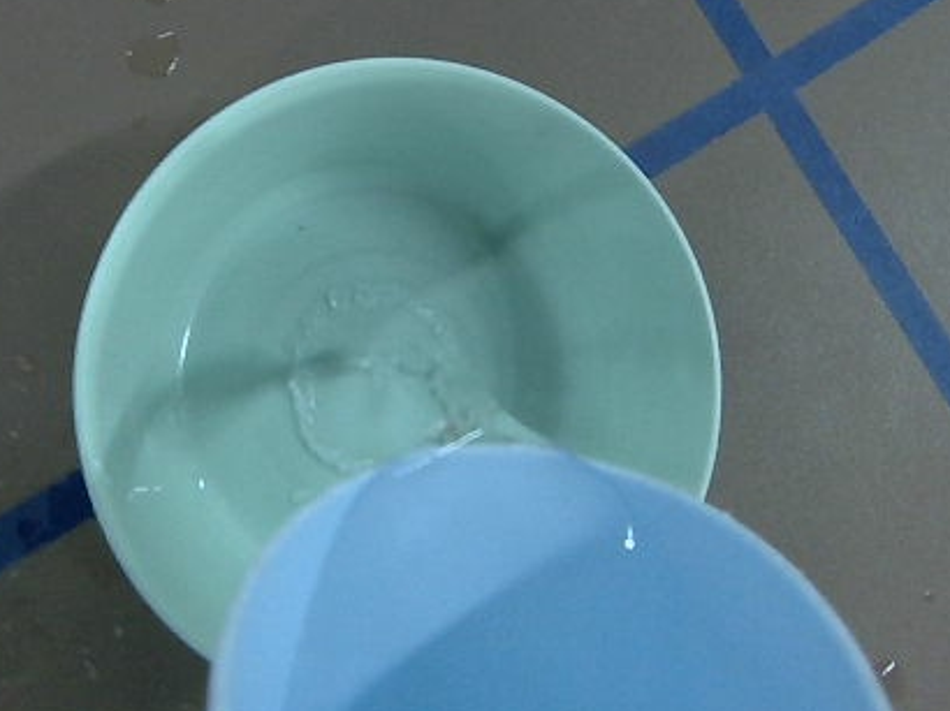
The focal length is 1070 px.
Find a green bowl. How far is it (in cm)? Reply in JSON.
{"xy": [392, 258], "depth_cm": 23.6}
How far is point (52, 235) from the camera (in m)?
0.23
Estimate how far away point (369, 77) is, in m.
0.20
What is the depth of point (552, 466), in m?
0.16
